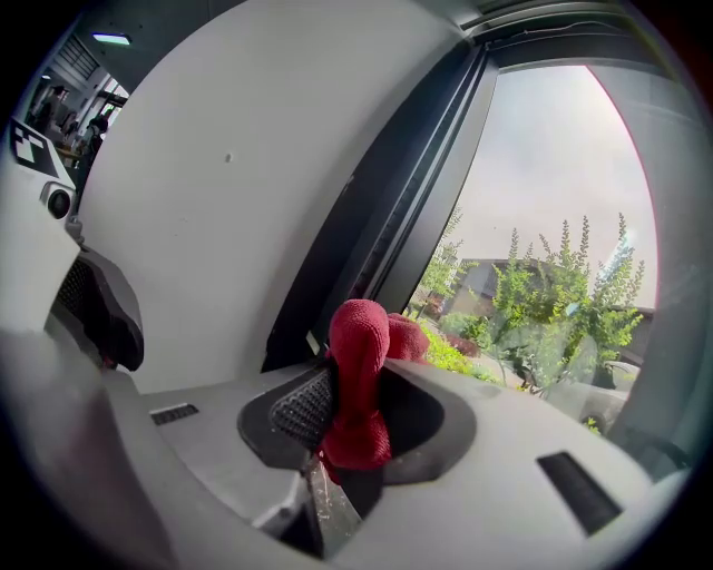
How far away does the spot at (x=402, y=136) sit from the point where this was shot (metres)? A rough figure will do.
0.16 m
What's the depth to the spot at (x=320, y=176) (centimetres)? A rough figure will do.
14 cm
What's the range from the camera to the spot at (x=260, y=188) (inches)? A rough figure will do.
5 in
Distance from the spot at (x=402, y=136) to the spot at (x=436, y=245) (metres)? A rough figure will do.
0.14 m
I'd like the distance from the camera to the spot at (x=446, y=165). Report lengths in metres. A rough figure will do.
0.17 m
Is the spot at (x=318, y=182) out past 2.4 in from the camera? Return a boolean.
true
